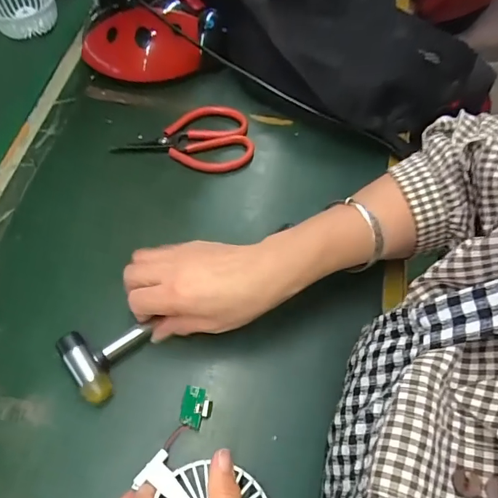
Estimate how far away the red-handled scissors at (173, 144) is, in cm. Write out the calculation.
Edge pixels: (110, 149), (255, 149)
Physical size parallel to the image plane ≈ 16.2 cm
Apparent size = 255 - 110 = 145 px
Focal length ≈ 420 px
Distance from the camera = focal length × physical size / apparent size = 420 × 16.2 / 145 = 46.9 cm
